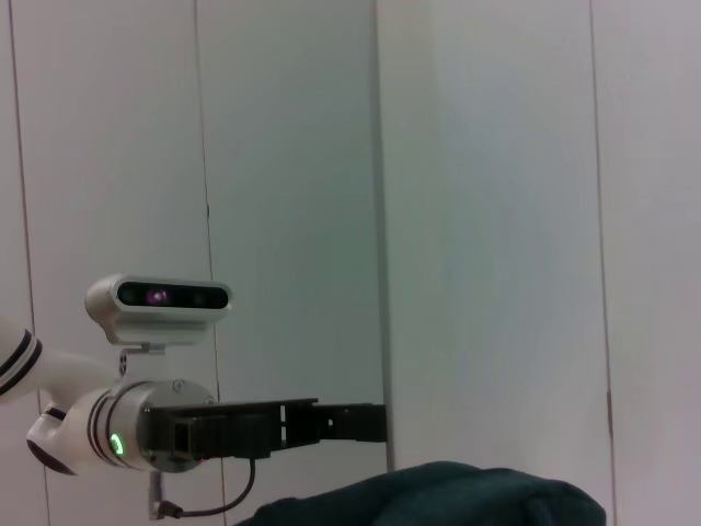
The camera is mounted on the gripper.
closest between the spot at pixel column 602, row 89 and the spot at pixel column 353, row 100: the spot at pixel column 602, row 89
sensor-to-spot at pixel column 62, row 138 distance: 1.32 m
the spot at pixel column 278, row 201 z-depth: 1.36 m
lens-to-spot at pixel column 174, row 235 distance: 1.36 m
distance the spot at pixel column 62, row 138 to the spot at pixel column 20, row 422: 0.58 m
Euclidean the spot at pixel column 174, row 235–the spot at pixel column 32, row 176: 0.30 m
